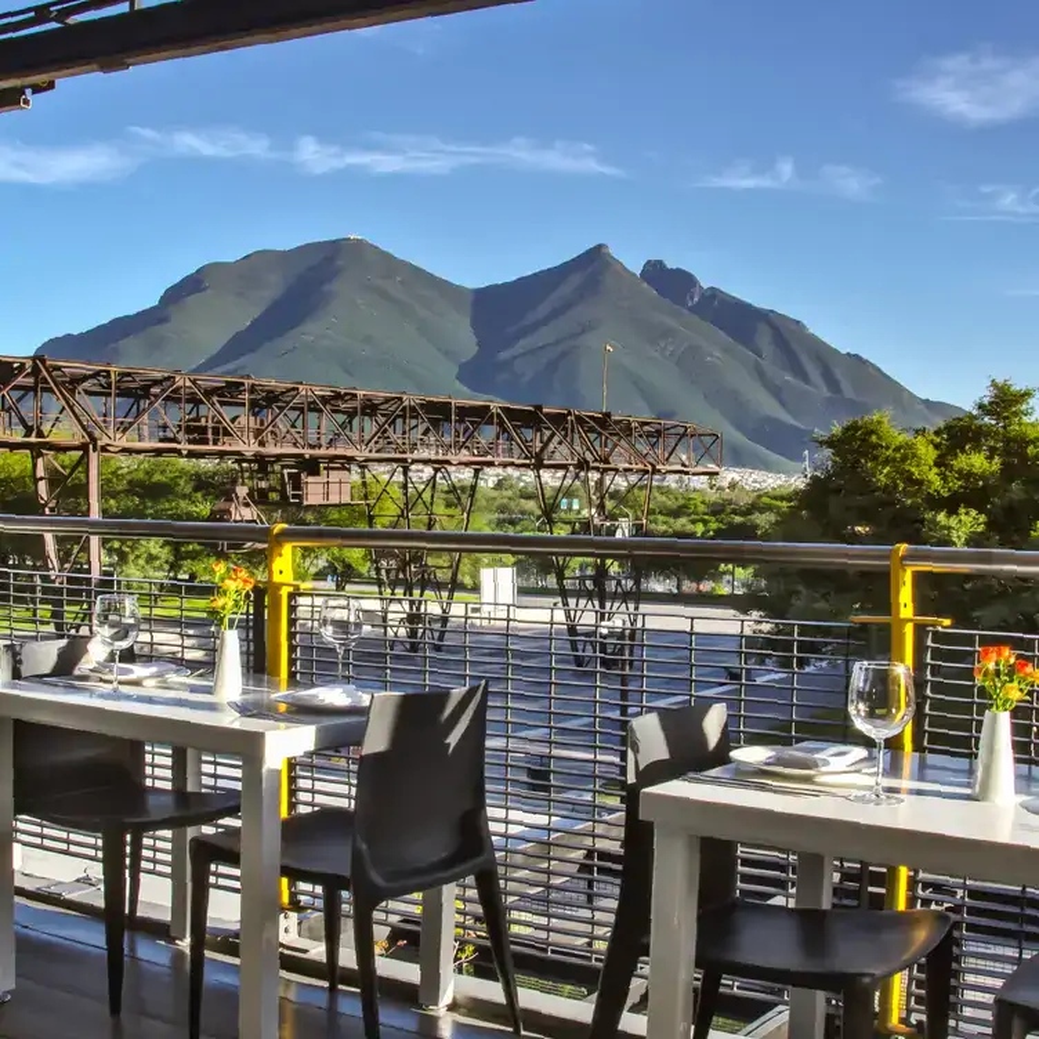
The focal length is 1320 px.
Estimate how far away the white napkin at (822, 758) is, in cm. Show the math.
Edge pixels: (765, 758), (867, 758)
True span ≈ 18.4 cm
Span in the image = 867 − 765 = 102 px
Distance = focal length × true span ÷ span in the image = 1320 × 18.4 ÷ 102 = 238.1 cm
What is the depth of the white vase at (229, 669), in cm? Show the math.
Edge pixels: (227, 628), (227, 702)
True span ≈ 19.2 cm
Span in the image = 702 − 628 = 74 px
Distance = focal length × true span ÷ span in the image = 1320 × 19.2 ÷ 74 = 342.5 cm
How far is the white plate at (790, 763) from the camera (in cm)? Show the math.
Edge pixels: (730, 759), (867, 759)
True span ≈ 24.3 cm
Span in the image = 867 − 730 = 137 px
Distance = focal length × true span ÷ span in the image = 1320 × 24.3 ÷ 137 = 234.1 cm
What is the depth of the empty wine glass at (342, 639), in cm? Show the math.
Edge pixels: (338, 596), (338, 682)
True span ≈ 22.8 cm
Span in the image = 682 − 596 = 86 px
Distance = focal length × true span ÷ span in the image = 1320 × 22.8 ÷ 86 = 350.0 cm
